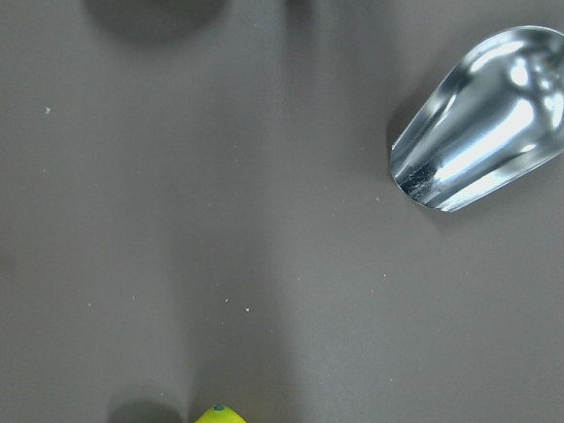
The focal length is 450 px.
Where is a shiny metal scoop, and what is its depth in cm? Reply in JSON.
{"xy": [493, 123], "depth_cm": 33.0}
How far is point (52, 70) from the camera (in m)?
0.394
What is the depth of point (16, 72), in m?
0.398
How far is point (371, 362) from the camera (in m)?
0.371
